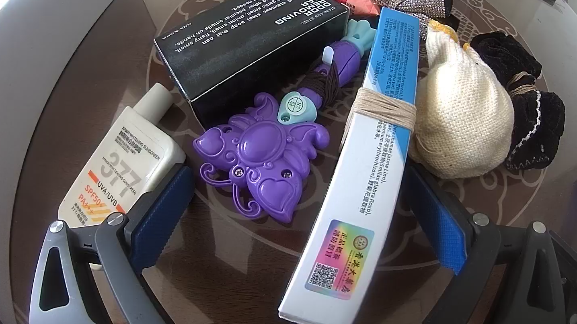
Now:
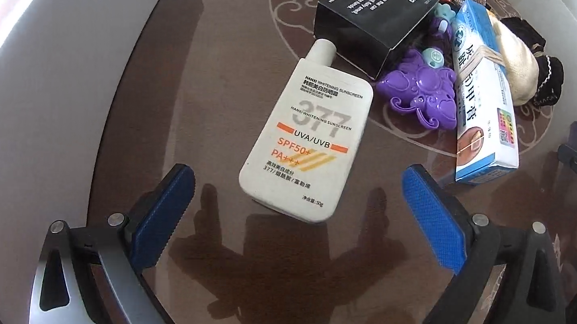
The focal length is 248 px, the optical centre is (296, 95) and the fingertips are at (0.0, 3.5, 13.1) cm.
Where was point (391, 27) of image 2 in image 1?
[212, 68]
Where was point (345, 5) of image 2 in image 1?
[176, 41]
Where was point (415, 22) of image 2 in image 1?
[260, 56]
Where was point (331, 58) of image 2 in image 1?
[160, 106]
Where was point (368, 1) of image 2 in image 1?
[209, 31]
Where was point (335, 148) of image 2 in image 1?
[118, 208]
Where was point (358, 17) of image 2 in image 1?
[176, 58]
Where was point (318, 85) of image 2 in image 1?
[129, 138]
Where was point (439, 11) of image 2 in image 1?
[349, 31]
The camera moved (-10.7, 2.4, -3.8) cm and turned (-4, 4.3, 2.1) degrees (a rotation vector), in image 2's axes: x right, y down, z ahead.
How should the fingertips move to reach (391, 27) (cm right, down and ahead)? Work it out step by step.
In image 1: (212, 68)
Lens distortion: small
Without the rotation = (212, 68) rotated by (4, -4.3, -2.1) degrees = (188, 53)
Parallax in x = 188 - 391 = -203 px
Pixels from centre = 188 - 296 = -108 px
Depth = (focal length × move right - pixels from centre × move ahead) / parallax = (248 × (-10.7) - (-108) × (-3.8)) / (-203) = (-2653.6 - 410.4) / (-203) = -3064 / (-203) = 15.1 cm
Right of the camera ≈ 6.2 cm
Down from the camera ≈ -4.5 cm
Offset = (right, down, depth) - fingertips = (6.2, -4.5, 15.1) - (0.0, 3.5, 13.1) = (6.2, -8.0, 2.0) cm
Would the fingertips close on that exact spot? no
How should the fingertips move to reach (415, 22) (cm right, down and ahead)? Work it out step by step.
In image 1: (260, 56)
Lens distortion: too large to triangulate
Estimated depth ≈ 14.9 cm
Right of the camera ≈ 8.1 cm
Down from the camera ≈ -5.0 cm
Offset = (right, down, depth) - fingertips = (8.1, -5.0, 14.9) - (0.0, 3.5, 13.1) = (8.1, -8.5, 1.8) cm
Would the fingertips close on that exact spot? no
